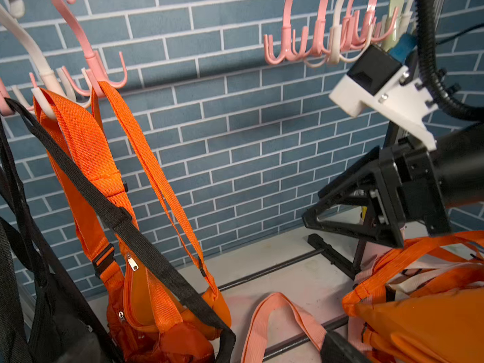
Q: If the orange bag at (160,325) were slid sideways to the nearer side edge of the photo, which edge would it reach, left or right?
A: Left
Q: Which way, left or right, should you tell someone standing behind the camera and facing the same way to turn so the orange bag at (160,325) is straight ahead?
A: Left
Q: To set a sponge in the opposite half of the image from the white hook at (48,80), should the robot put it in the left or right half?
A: Right
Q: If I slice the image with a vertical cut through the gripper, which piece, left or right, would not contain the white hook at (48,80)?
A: Right
